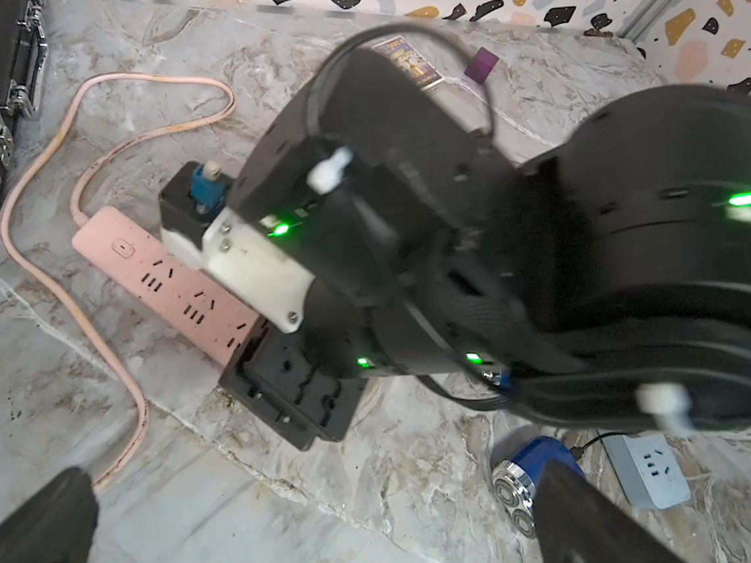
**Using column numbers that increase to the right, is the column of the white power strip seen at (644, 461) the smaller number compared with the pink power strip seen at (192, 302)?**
No.

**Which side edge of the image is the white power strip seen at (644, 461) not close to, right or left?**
Left.

